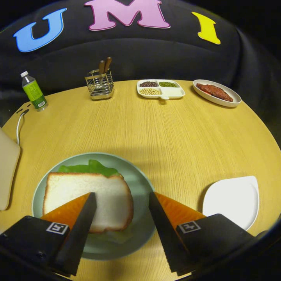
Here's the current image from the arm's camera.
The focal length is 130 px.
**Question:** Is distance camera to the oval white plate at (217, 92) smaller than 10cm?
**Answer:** Nope

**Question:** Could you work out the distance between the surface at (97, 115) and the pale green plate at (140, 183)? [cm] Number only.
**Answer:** 24.8

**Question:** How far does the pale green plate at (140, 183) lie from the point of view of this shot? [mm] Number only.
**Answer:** 175

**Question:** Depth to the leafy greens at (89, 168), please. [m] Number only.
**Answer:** 0.190

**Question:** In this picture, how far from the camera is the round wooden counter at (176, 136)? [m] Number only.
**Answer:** 0.266

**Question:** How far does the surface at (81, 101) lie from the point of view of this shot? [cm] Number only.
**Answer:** 39.9

